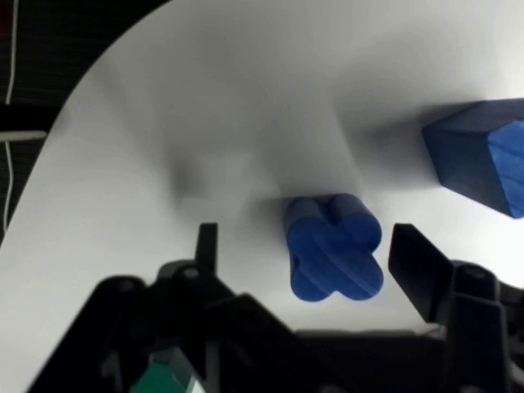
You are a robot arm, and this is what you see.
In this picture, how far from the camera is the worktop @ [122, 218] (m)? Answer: 0.212 m
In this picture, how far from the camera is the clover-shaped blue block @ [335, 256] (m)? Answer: 0.159 m
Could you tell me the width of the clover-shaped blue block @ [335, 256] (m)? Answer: 0.035 m
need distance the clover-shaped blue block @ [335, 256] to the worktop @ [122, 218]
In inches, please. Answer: 4.4 in
